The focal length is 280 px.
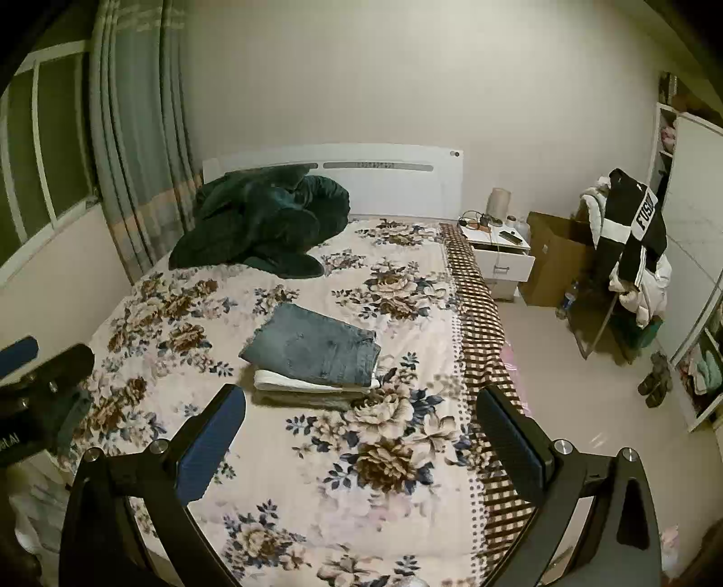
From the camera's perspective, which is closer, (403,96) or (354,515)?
(354,515)

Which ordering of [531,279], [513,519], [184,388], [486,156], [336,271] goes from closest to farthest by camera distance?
1. [513,519]
2. [184,388]
3. [336,271]
4. [486,156]
5. [531,279]

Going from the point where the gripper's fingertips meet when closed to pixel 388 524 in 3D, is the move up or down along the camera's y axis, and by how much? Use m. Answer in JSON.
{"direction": "down", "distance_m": 0.461}

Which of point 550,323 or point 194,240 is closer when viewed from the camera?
point 194,240

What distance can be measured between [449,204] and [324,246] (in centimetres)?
95.3

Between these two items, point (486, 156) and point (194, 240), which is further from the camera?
point (486, 156)

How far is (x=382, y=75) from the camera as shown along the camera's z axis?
133.3 centimetres

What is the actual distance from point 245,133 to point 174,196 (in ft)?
2.279

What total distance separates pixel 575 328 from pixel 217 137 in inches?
120.68

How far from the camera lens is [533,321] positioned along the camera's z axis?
172.4cm

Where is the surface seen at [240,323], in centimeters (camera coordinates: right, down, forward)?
(-45.4, 6.9, 99.5)

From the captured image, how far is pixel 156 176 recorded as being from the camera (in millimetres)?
1365

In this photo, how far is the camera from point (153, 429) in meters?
0.625

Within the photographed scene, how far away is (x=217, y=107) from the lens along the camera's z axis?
147.3 centimetres

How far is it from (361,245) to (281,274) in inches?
18.57

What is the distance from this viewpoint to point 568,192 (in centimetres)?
161.0

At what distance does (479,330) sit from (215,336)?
98.2 centimetres

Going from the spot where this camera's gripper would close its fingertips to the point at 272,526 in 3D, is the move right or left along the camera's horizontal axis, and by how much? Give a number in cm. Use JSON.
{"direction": "left", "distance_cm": 20.5}

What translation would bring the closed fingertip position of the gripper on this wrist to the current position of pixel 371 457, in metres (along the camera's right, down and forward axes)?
(0.030, 0.340, 0.488)

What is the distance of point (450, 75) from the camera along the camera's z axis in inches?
50.10

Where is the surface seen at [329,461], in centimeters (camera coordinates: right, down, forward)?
(-7.3, 38.7, 61.3)

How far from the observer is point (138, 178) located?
119.8 centimetres

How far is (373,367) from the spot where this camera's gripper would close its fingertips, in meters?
0.577

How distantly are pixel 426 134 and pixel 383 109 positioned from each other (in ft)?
1.084

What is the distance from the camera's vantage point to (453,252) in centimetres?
141.9

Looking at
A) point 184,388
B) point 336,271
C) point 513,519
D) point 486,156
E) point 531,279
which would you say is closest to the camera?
point 513,519

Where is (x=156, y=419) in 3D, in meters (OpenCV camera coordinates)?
(-0.643, 0.360, 0.653)
